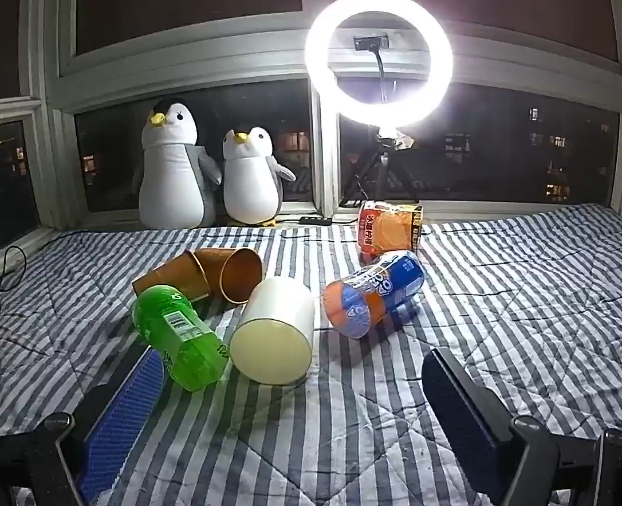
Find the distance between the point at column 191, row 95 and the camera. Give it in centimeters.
Close to 74.4 cm.
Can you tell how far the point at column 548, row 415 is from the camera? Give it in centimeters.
Estimated at 24.3 cm.
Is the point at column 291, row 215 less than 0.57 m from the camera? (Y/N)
N
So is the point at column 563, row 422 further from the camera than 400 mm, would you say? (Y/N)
N
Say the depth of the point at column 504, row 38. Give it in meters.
It's 0.627 m away.
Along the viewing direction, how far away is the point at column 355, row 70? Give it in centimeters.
I'd estimate 65.5 cm.
